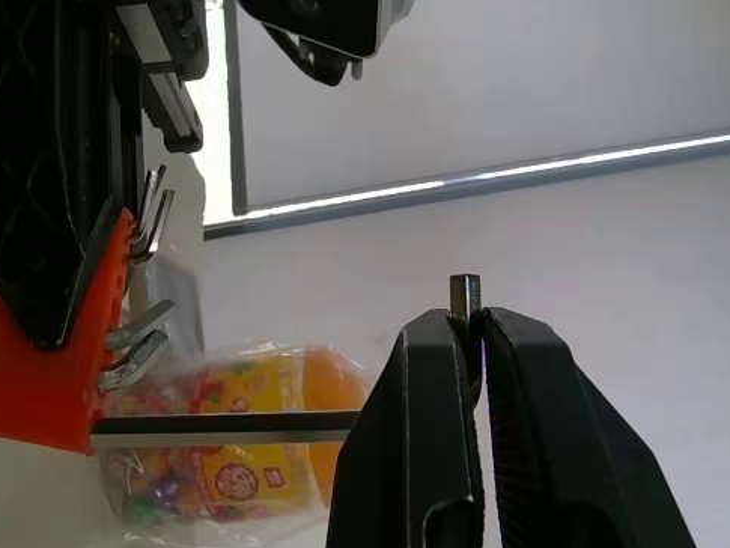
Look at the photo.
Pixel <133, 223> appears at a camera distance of 5.0 inches.
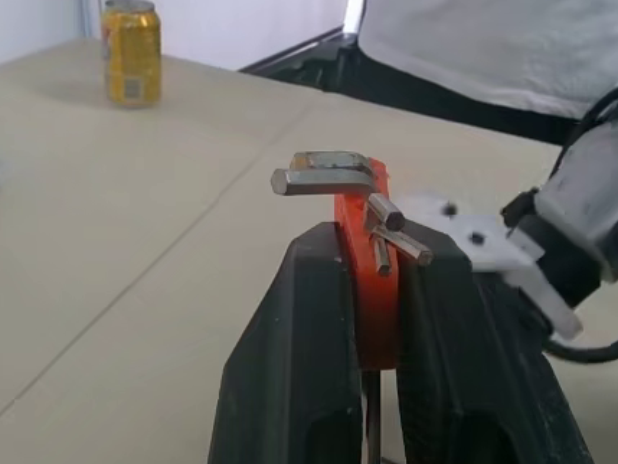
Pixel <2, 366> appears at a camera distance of 12.8 inches.
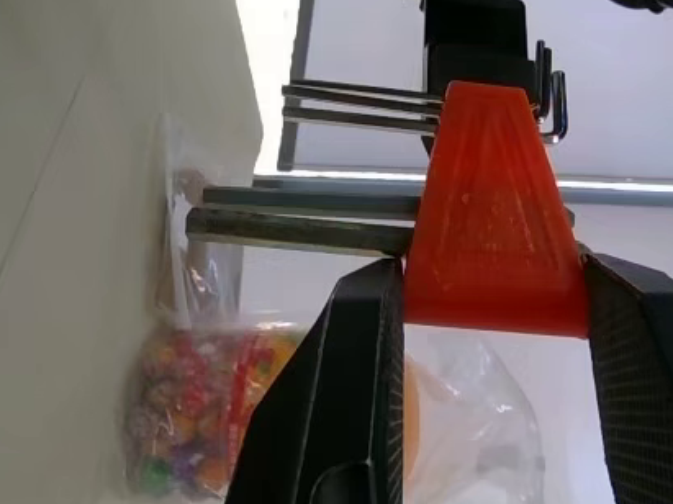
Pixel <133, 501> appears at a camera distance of 17.6 inches.
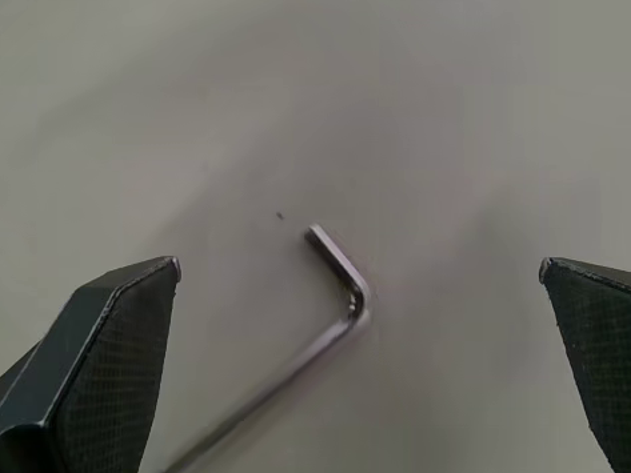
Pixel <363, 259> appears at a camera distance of 5.4 inches.
